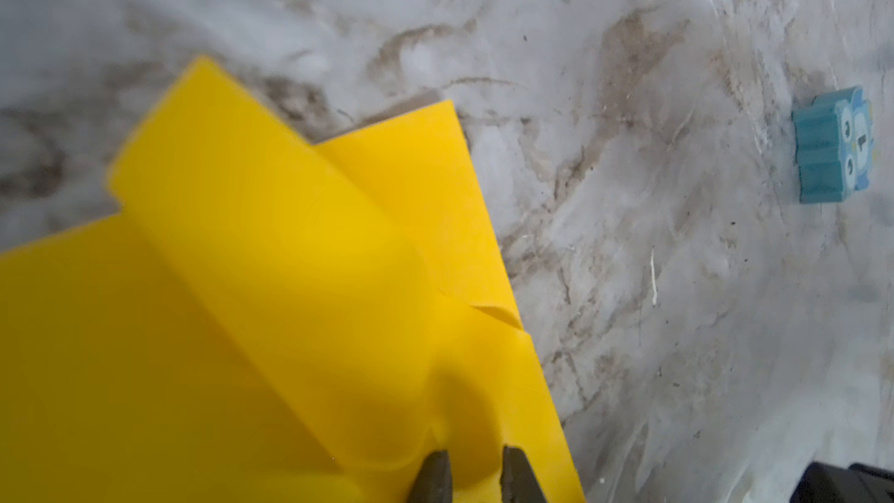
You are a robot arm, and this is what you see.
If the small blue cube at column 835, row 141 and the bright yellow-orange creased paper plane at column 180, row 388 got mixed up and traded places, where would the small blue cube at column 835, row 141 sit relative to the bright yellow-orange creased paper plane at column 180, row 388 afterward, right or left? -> left
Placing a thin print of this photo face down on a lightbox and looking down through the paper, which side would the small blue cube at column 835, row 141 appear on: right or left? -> left
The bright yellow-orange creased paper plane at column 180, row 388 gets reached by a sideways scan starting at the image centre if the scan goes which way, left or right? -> left
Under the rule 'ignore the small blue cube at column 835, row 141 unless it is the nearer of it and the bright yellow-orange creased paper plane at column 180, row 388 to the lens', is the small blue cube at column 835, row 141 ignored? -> yes
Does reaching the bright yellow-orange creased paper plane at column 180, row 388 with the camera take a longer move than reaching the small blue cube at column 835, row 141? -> no
